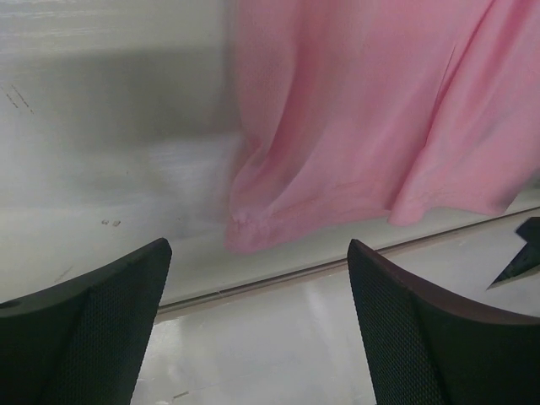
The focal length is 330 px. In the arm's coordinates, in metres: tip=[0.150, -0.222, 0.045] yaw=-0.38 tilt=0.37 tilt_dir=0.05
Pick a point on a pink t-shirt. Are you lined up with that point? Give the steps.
Pink t-shirt: at (363, 110)
Where the gripper would land: (240, 204)
Gap right in the image ≈ 0.067 m
Gap up in the image ≈ 0.039 m
Image right, in the arm's axes = (cos(yaw), sin(yaw)) = (cos(-0.38), sin(-0.38)) = (0.929, -0.371)
Image up, in the arm's axes = (-sin(yaw), cos(yaw)) = (0.371, 0.929)
Move = gap right * image right + gap up * image up = 0.067 * (0.929, -0.371) + 0.039 * (0.371, 0.929) = (0.077, 0.011) m
New position = tip + move = (0.150, -0.222) + (0.077, 0.011) = (0.227, -0.211) m
Distance to move = sqrt(0.077^2 + 0.011^2) = 0.078 m
Lined up (within 0.02 m)? 0.078 >= 0.02, so no
